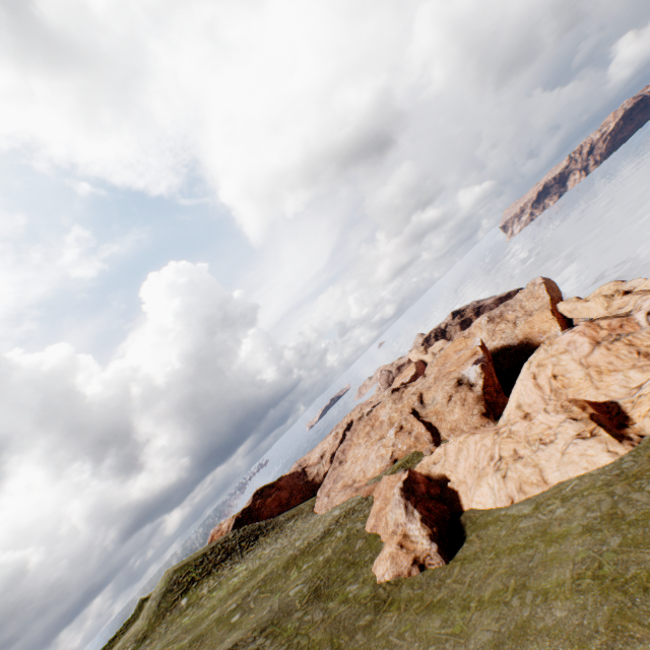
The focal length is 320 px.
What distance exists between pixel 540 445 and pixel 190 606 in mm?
42809

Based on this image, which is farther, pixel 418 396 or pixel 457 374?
pixel 418 396

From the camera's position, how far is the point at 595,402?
63.7ft

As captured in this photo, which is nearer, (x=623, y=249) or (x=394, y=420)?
(x=394, y=420)

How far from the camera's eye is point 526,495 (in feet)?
61.0

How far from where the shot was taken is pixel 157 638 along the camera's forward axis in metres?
35.7

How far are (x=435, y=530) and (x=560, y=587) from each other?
10.0 m

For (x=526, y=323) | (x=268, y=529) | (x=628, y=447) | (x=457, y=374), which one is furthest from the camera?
(x=526, y=323)

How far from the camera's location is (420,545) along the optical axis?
63.0ft

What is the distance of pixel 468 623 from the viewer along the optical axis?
12.1m

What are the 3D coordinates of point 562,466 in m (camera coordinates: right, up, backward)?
(13.00, -7.77, -17.81)

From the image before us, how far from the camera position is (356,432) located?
68.8 m

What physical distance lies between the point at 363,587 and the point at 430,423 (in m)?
27.8

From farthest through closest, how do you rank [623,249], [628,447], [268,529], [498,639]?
[623,249]
[268,529]
[628,447]
[498,639]

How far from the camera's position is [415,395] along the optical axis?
52438mm

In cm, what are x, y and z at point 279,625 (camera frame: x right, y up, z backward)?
(-270, -1795, -1944)

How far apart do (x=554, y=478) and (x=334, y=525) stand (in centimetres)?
2239

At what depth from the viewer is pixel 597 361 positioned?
23406mm

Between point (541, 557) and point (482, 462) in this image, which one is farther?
point (482, 462)

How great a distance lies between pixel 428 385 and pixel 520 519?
126 ft

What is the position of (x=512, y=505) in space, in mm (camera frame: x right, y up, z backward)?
(10874, -10461, -18859)

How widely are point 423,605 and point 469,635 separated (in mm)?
4272

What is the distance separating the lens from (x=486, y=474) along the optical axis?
861 inches
